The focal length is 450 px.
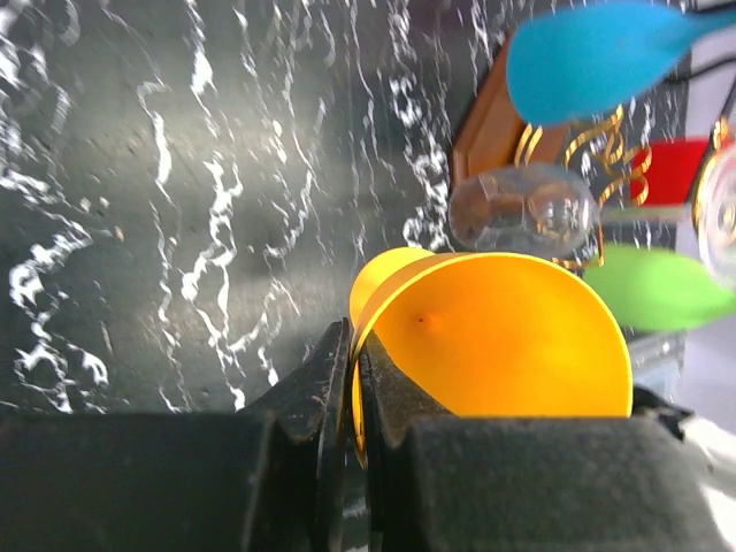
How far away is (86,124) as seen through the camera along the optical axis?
303 mm

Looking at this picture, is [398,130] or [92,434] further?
[398,130]

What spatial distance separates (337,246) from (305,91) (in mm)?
135

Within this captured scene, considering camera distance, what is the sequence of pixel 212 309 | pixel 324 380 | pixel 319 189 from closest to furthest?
pixel 324 380 → pixel 212 309 → pixel 319 189

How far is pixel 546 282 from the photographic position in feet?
0.471

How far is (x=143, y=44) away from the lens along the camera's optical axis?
31.2cm

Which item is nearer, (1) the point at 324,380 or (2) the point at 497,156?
(1) the point at 324,380

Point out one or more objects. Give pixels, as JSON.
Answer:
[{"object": "glass wall", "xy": [506, 334]}, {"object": "clear glass", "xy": [523, 213]}]

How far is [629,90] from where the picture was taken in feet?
0.982

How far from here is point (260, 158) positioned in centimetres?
36.6

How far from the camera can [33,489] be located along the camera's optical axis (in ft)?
0.099

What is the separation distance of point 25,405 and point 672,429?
0.624m

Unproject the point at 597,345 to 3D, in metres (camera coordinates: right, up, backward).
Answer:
(0.073, -0.020, -0.138)

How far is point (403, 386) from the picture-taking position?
9.1 centimetres

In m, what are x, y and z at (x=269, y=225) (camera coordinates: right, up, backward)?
(-0.076, 0.045, -0.379)

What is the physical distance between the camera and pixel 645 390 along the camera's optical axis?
1.872 feet

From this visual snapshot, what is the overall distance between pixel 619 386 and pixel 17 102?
36.0 cm

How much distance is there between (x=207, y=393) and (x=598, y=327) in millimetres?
322
